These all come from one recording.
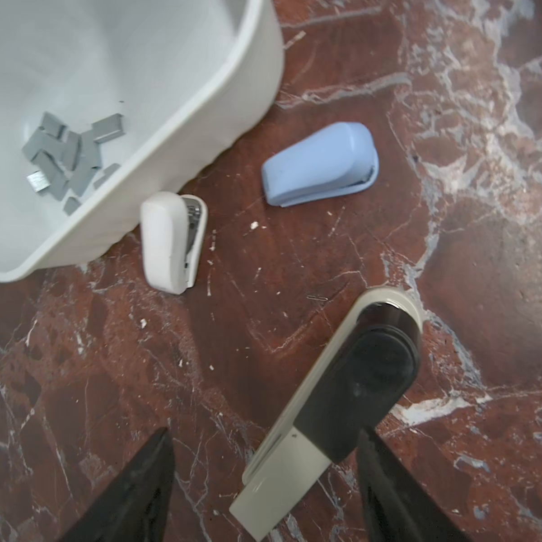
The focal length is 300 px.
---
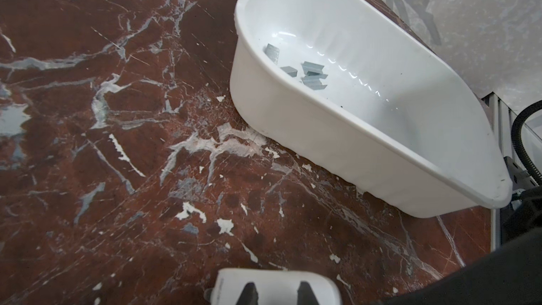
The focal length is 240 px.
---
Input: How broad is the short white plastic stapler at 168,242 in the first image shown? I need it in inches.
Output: 1.5 inches
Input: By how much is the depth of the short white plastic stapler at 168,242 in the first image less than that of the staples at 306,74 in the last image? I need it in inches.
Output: 2.5 inches
